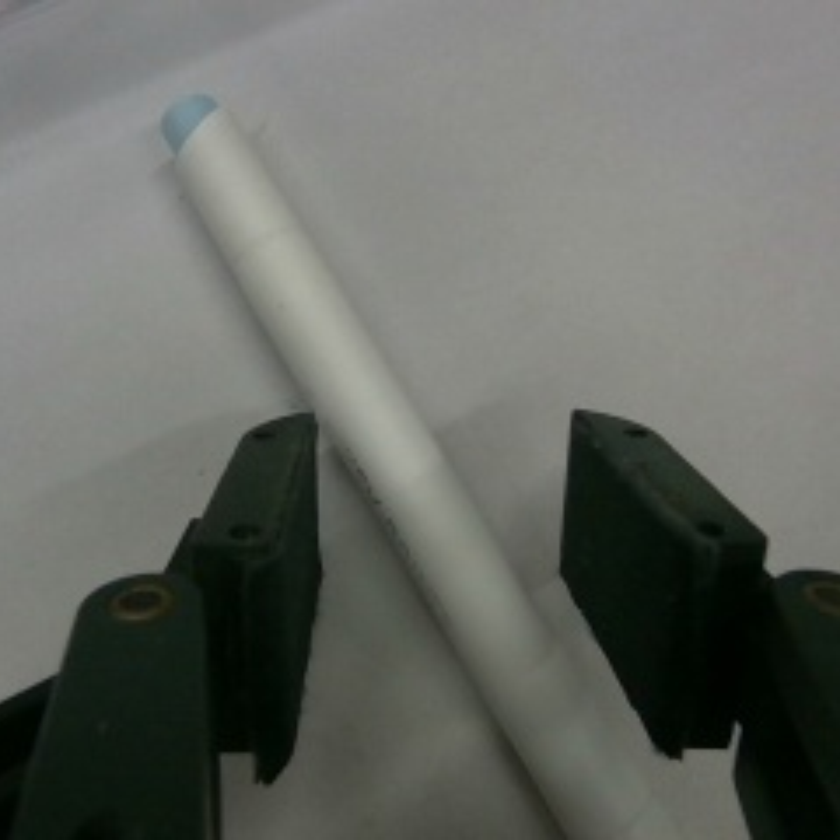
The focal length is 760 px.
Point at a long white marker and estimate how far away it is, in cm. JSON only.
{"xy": [582, 761], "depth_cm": 8.5}
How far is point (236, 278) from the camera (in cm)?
11.1
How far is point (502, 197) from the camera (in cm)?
13.3
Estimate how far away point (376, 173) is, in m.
0.132
